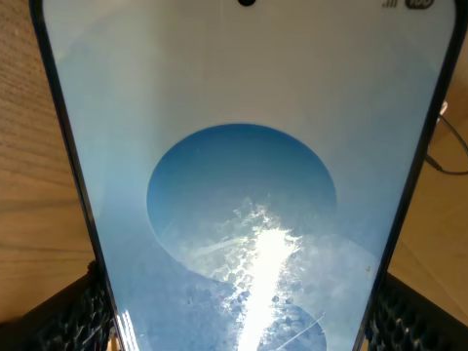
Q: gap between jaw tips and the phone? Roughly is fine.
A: 2 inches
